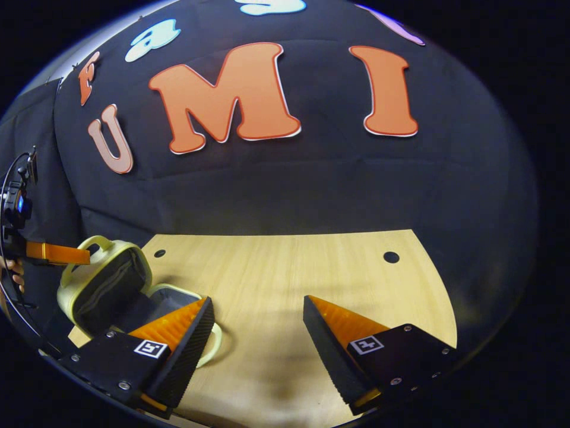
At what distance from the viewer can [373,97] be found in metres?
0.345

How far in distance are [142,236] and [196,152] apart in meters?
0.625

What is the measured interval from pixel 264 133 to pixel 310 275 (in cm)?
44.4

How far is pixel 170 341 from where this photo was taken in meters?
0.070

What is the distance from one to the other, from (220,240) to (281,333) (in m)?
0.465

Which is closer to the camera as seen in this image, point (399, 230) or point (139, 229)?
point (399, 230)

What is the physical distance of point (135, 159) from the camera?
1.602ft

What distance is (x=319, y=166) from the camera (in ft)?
1.614

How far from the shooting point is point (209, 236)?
0.727 m

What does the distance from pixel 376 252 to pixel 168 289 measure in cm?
63.2

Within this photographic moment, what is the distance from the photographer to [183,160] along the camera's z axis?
0.493 metres

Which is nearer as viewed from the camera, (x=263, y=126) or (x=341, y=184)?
(x=263, y=126)

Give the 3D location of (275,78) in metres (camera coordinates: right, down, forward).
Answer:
(-0.003, -0.352, 0.336)

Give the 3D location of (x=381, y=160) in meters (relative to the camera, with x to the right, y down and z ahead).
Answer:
(0.269, -0.164, 0.458)

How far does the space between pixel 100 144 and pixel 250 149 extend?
0.623 metres

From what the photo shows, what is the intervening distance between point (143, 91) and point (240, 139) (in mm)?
359

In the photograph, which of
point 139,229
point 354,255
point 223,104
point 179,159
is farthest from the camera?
point 139,229

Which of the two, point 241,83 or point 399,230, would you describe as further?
point 399,230

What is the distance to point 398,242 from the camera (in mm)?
581

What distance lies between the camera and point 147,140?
44.1 centimetres

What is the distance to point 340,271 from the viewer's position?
0.511m

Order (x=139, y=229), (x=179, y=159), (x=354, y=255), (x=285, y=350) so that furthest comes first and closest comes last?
(x=139, y=229), (x=354, y=255), (x=179, y=159), (x=285, y=350)

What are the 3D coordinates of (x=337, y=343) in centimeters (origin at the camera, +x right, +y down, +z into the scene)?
(3.3, 8.0, 8.1)
